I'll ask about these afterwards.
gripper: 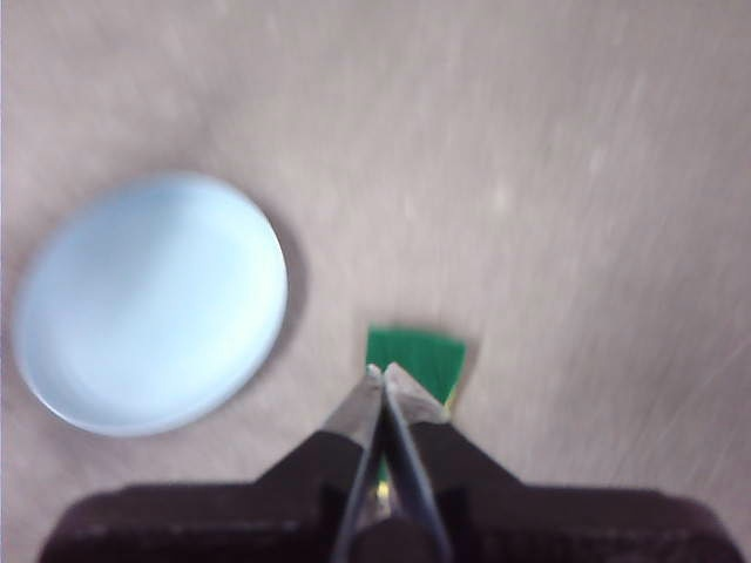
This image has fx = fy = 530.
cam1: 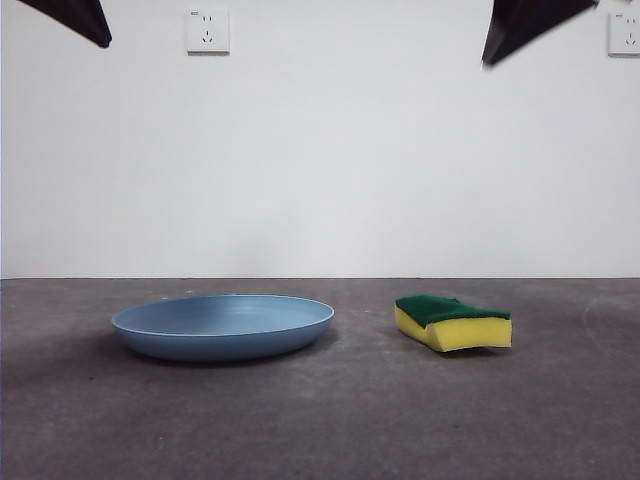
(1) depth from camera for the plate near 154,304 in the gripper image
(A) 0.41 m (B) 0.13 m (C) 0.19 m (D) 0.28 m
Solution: (A) 0.41 m
